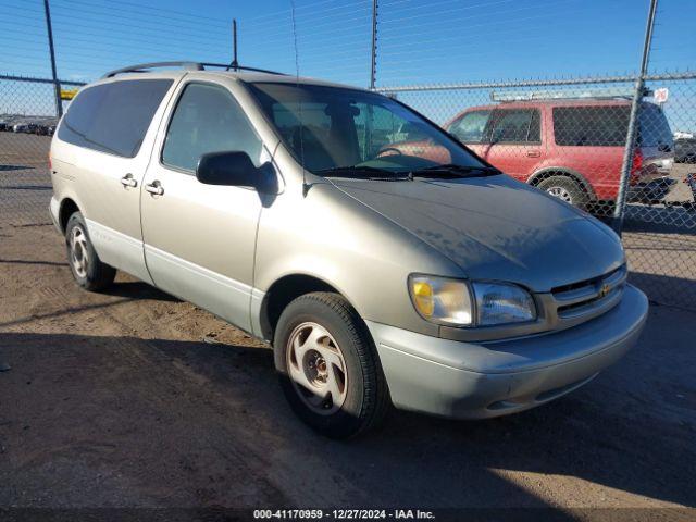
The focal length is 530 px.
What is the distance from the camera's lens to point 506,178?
11.6 feet

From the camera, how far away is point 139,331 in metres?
3.97

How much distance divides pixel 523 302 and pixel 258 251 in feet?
4.47

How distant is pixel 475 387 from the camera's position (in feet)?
6.95

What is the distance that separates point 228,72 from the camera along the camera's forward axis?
3.49 meters

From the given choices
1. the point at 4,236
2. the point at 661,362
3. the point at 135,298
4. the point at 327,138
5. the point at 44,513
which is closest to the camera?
the point at 44,513

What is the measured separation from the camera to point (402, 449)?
2680 mm

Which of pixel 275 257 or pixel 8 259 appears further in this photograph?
pixel 8 259

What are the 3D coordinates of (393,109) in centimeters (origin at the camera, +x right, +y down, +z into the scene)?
(34, -114, 397)

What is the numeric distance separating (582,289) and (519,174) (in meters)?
6.51

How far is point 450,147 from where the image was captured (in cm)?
382

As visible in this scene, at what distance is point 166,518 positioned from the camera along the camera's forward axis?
2143mm

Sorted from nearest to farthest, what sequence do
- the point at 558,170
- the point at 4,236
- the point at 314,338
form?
the point at 314,338
the point at 4,236
the point at 558,170

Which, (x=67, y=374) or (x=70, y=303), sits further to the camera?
(x=70, y=303)

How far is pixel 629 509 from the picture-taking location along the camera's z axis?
2348 millimetres

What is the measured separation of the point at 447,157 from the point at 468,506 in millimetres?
2238

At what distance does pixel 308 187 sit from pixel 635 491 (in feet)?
6.94

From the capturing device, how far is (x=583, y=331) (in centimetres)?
247

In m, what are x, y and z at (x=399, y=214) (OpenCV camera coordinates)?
(0.24, -0.22, 2.50)

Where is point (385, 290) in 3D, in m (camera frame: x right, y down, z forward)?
(0.16, 0.13, 2.28)

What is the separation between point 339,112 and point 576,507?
2.59 metres

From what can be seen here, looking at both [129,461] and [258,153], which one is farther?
[258,153]

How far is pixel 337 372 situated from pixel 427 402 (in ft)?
1.76
